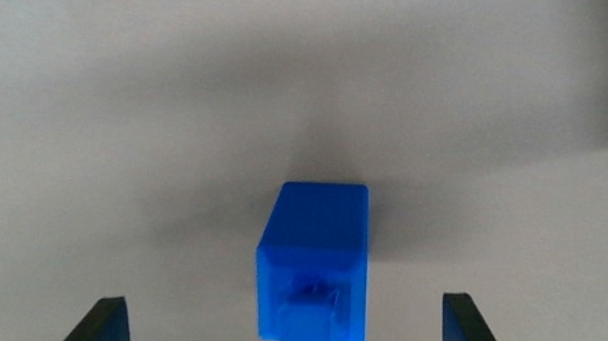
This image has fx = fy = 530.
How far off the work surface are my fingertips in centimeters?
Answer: To bring its tips level with the work surface, the hand must descend 12.3 cm.
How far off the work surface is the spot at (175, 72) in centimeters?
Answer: Relative to the work surface, the height of the spot at (175, 72) is 0.0 cm.
